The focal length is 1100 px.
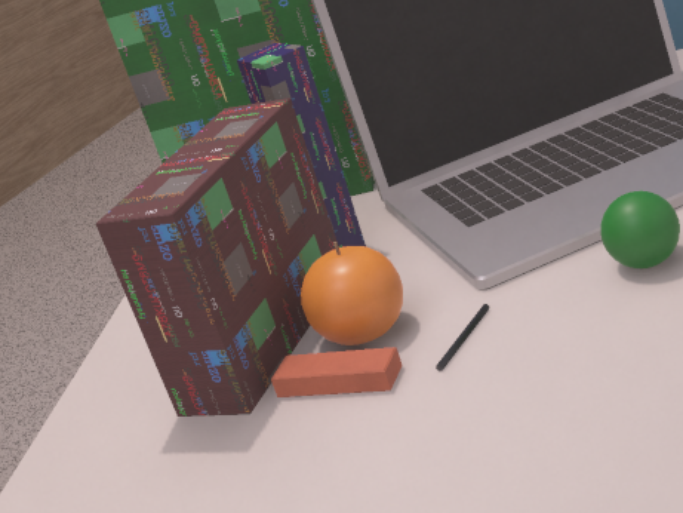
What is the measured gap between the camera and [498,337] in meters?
0.78

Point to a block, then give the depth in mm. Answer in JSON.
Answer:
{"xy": [337, 372], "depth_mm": 766}

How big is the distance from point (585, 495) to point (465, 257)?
30.5 centimetres

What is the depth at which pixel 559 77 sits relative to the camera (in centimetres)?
105.6

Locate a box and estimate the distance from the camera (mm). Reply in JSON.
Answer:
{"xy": [222, 257], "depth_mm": 769}

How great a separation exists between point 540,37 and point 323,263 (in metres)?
0.38

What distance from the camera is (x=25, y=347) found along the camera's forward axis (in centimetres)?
280.7

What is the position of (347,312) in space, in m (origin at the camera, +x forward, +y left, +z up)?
(0.789, -0.004, -0.040)

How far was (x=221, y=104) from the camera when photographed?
1066mm

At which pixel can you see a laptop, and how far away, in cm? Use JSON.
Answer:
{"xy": [534, 88], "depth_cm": 105.2}

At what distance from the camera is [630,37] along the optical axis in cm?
106.7

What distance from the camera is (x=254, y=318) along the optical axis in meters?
0.80

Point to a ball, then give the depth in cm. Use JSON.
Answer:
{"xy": [640, 229], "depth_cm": 77.2}

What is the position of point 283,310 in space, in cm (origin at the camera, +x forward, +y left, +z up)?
(84.0, 4.4, -4.1)

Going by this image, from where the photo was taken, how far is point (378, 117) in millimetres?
1021

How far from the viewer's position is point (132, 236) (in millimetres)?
740

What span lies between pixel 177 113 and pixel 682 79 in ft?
1.64

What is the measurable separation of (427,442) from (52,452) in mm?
295
